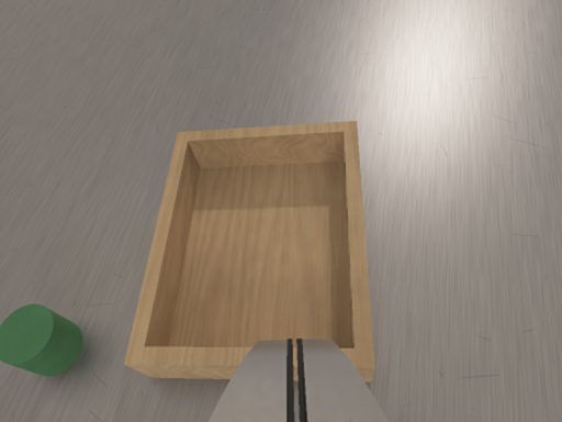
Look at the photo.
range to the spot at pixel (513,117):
10.3 in
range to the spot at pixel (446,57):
11.7 in
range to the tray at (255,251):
9.2 in
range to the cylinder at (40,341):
7.7 in
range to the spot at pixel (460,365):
7.5 in
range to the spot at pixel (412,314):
8.1 in
